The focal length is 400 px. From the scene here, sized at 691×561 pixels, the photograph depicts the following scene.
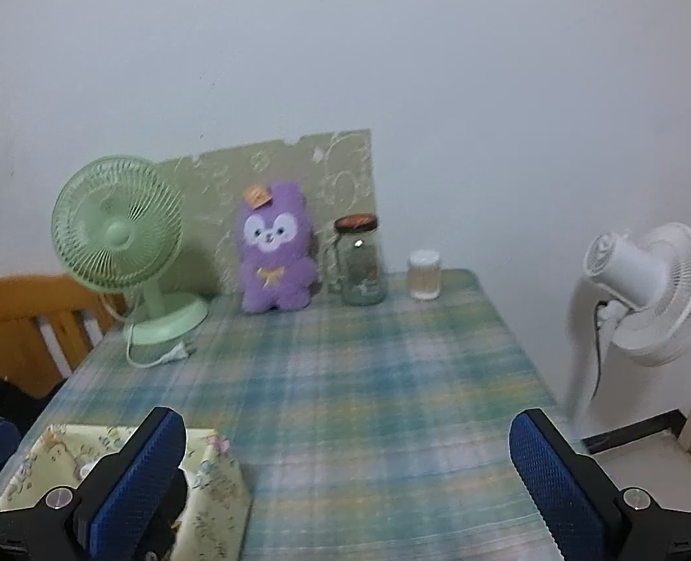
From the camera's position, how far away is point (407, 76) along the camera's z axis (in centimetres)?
65.1

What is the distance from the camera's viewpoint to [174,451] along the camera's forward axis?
0.096m

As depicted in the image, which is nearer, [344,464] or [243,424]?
[344,464]

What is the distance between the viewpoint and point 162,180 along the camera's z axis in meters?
0.550

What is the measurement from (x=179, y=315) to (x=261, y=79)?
0.451m

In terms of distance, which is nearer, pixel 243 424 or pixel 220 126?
pixel 243 424

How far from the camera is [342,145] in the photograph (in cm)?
70.1

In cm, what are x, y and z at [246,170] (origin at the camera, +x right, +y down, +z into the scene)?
(-18.2, -20.4, 71.3)

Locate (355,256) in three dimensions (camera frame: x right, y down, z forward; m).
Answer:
(0.017, -0.039, 0.663)

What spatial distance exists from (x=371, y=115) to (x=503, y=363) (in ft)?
1.545

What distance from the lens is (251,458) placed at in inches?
15.52

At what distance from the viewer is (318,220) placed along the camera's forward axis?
75.5cm

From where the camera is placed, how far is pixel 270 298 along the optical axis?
2.263ft

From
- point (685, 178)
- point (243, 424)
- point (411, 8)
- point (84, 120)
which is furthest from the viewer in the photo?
point (685, 178)

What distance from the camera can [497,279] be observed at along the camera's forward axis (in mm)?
806

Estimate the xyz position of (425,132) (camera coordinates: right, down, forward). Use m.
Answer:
(0.144, -0.269, 0.692)

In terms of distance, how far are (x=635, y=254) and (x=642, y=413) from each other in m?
0.788

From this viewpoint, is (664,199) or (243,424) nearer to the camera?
(243,424)

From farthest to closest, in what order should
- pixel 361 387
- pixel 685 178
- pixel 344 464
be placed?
pixel 685 178 → pixel 361 387 → pixel 344 464

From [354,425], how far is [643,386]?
3.509 ft

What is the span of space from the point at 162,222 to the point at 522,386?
1.818ft

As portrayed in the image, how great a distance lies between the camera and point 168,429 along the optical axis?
96 mm

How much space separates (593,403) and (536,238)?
59.2 cm
